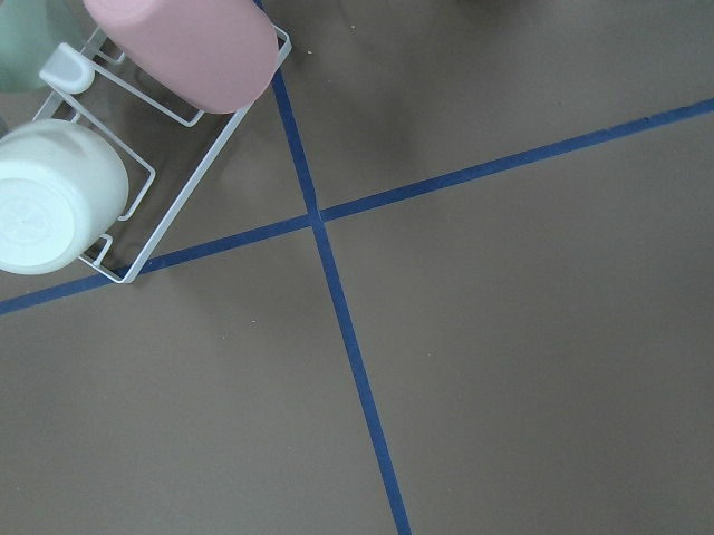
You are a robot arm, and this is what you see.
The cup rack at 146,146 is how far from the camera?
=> 0.388 metres.
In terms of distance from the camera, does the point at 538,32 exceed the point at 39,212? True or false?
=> True.
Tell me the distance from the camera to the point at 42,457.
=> 0.388 metres.
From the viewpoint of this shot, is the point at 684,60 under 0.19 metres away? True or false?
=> False.
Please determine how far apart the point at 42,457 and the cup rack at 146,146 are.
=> 0.247 metres.
